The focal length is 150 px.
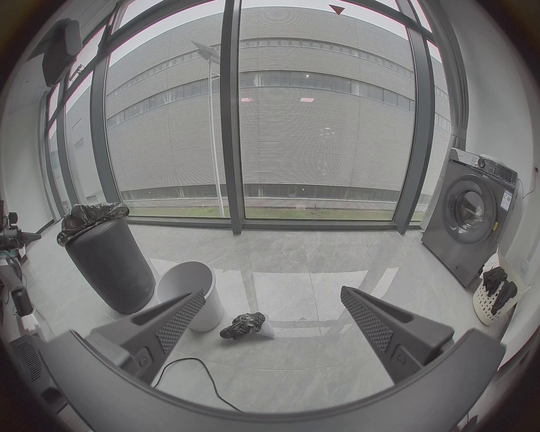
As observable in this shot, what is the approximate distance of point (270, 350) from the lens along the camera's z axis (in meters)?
0.279

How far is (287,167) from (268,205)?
20.8cm

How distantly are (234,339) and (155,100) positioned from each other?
1.047m

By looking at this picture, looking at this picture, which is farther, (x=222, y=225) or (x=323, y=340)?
(x=222, y=225)

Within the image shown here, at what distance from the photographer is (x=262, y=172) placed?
0.654 meters

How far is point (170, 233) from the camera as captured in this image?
27.69 inches

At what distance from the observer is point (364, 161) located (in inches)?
22.99

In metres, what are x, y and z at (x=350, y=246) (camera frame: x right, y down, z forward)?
(0.361, 0.135, 0.592)

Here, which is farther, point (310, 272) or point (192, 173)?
point (192, 173)

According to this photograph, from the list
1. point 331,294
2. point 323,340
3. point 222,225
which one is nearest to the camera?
point 323,340

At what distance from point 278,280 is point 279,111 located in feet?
2.152

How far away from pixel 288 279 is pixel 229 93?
0.703 metres

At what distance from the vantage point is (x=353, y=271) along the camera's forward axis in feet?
1.562

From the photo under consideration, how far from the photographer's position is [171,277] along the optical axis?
31.6cm

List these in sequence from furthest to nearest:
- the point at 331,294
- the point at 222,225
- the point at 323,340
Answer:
the point at 222,225 → the point at 331,294 → the point at 323,340

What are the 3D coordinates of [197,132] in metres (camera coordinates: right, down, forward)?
(-0.332, -0.390, 0.576)

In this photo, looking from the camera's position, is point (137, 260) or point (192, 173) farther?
point (192, 173)

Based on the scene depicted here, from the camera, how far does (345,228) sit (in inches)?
27.24

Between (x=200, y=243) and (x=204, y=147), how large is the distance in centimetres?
45.2

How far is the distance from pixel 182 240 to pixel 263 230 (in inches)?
16.12

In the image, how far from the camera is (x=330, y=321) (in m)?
0.334

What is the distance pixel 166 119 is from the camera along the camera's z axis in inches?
21.56

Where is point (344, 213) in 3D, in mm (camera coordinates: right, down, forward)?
(392, -15, 713)
